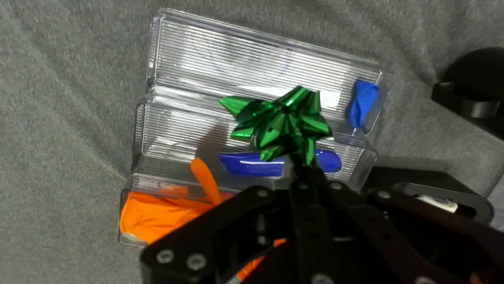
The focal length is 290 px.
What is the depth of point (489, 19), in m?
0.313
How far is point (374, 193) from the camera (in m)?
0.123
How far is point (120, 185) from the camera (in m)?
0.392
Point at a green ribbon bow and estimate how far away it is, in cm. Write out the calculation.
Location: (286, 125)
Edge pixels: (230, 136), (325, 122)
Span in pixels = √((325 − 230)² + (136 − 122)²) = 96 px
Physical span ≈ 5.1 cm
Distance from the camera = focal length × physical span ÷ span in pixels = 290 × 5.1 ÷ 96 = 15.4 cm
